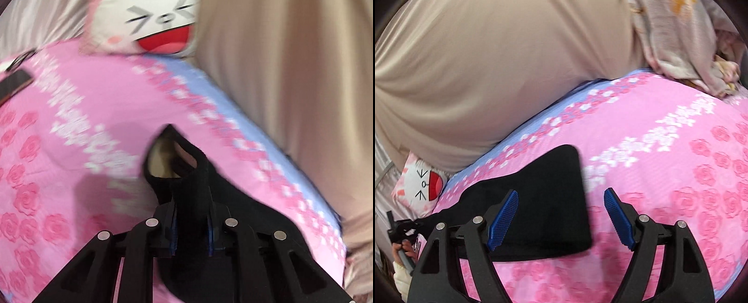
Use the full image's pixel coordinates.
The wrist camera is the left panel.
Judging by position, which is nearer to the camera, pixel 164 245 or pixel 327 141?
pixel 164 245

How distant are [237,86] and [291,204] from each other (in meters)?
0.385

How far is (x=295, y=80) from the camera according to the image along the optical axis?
31.1 centimetres

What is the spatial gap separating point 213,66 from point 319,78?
0.328 metres

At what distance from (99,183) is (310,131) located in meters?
0.494

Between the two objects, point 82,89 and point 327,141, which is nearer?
point 82,89

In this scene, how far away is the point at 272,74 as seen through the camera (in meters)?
0.353

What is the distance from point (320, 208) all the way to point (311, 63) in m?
0.514

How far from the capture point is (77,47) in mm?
310

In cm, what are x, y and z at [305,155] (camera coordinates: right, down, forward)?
(37.4, 1.2, 40.4)

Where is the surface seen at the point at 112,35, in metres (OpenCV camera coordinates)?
(-0.197, -0.302, 0.301)

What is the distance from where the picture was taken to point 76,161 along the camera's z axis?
0.555ft

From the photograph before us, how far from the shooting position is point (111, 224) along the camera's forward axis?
15.0 centimetres

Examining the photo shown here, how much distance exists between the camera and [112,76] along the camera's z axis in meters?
0.303

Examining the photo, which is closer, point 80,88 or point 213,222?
point 213,222

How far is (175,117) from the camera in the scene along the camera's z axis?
0.321 metres

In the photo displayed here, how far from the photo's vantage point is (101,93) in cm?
25.7
